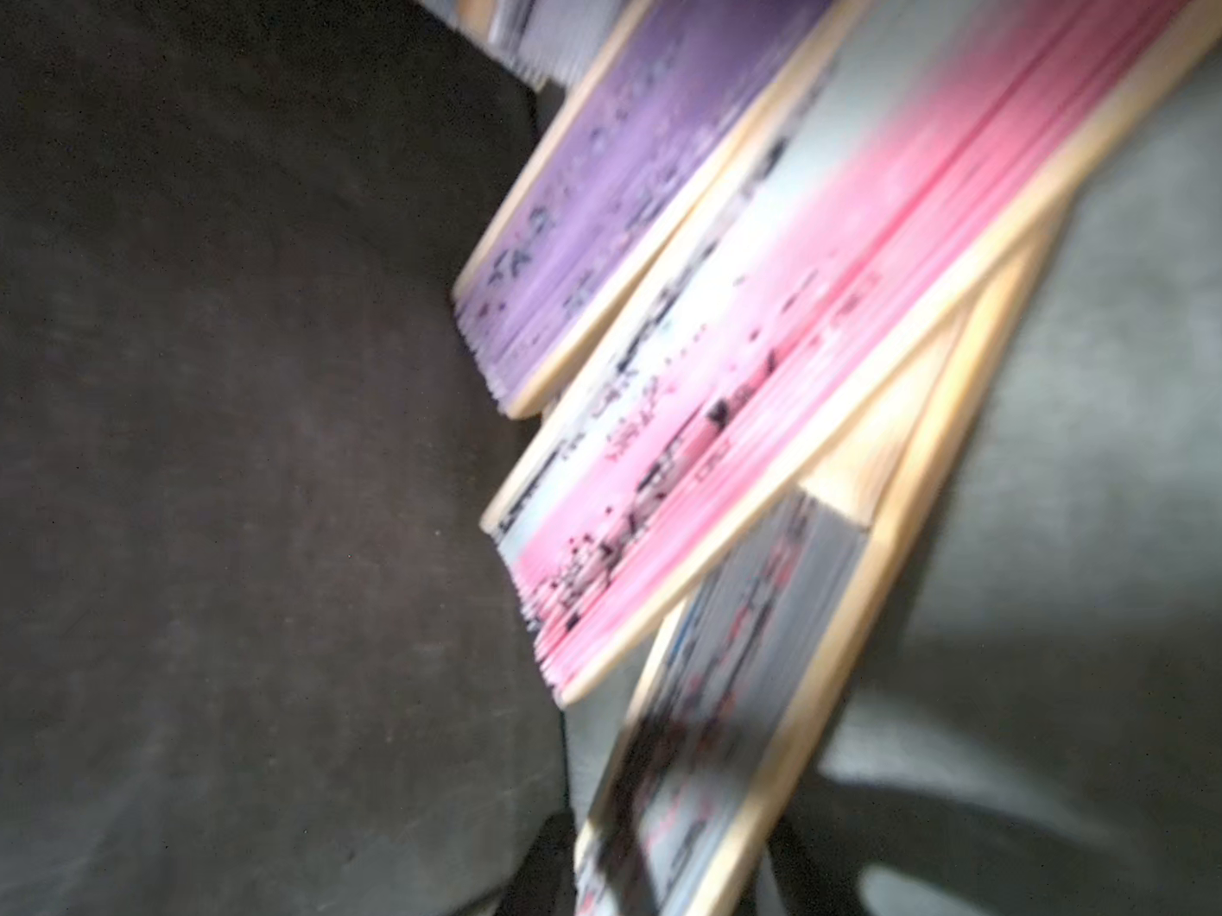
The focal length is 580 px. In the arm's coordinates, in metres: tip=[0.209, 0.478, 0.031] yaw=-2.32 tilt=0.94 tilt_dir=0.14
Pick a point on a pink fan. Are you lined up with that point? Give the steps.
Pink fan: at (733, 403)
Spot straight below the gripper: (664, 844)
Error right in the picture ≈ 0.022 m
Error up in the picture ≈ 0.063 m
Picture right, in the arm's axes = (cos(yaw), sin(yaw)) = (cos(-2.32), sin(-2.32)) = (-0.681, -0.732)
Picture up, in the arm's axes = (-sin(yaw), cos(yaw)) = (0.732, -0.681)
Move = error right × picture right + error up × picture up = 0.022 × (-0.681, -0.732) + 0.063 × (0.732, -0.681) = (0.031, -0.059) m
New position = tip + move = (0.209, 0.478) + (0.031, -0.059) = (0.240, 0.419) m
Length of the move = √(0.031² + (-0.059)²) = 0.067 m
Lined up (within 0.02 m)? 0.067 ≥ 0.02, so no
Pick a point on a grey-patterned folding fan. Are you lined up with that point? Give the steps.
Grey-patterned folding fan: at (724, 744)
Spot straight below the gripper: (664, 844)
Error right in the picture ≈ 0.013 m
Error up in the picture ≈ 0.018 m
Picture right, in the arm's axes = (cos(yaw), sin(yaw)) = (cos(-2.32), sin(-2.32)) = (-0.681, -0.732)
Picture up, in the arm's axes = (-sin(yaw), cos(yaw)) = (0.732, -0.681)
Move = error right × picture right + error up × picture up = 0.013 × (-0.681, -0.732) + 0.018 × (0.732, -0.681) = (0.004, -0.022) m
New position = tip + move = (0.209, 0.478) + (0.004, -0.022) = (0.213, 0.456) m
Length of the move = √(0.004² + (-0.022)²) = 0.022 m
Lined up (within 0.02 m)? 0.022 ≥ 0.02, so no
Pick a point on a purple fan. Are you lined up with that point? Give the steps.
Purple fan: at (608, 205)
Spot straight below the gripper: (664, 844)
Error right in the picture ≈ 0.001 m
Error up in the picture ≈ 0.095 m
Picture right, in the arm's axes = (cos(yaw), sin(yaw)) = (cos(-2.32), sin(-2.32)) = (-0.681, -0.732)
Picture up, in the arm's axes = (-sin(yaw), cos(yaw)) = (0.732, -0.681)
Move = error right × picture right + error up × picture up = 0.001 × (-0.681, -0.732) + 0.095 × (0.732, -0.681) = (0.069, -0.065) m
New position = tip + move = (0.209, 0.478) + (0.069, -0.065) = (0.278, 0.413) m
Length of the move = √(0.069² + (-0.065)²) = 0.095 m
Lined up (within 0.02 m)? 0.095 ≥ 0.02, so no
